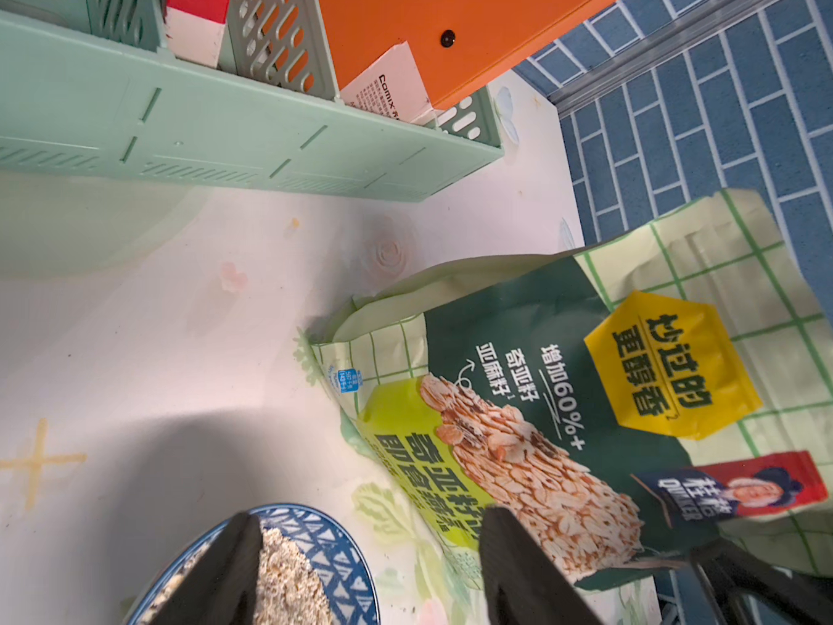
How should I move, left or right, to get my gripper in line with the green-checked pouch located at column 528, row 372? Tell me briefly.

Right, no doubt.

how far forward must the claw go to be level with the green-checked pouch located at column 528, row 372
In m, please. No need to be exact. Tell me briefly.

Looks like 0.08 m.

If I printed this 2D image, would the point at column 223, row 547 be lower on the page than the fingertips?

Yes.

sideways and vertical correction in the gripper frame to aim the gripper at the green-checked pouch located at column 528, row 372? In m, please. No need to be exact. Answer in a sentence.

Shift 0.07 m right and 0.03 m down.

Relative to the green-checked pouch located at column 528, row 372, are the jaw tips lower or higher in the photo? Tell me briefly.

The jaw tips are lower in the photo.

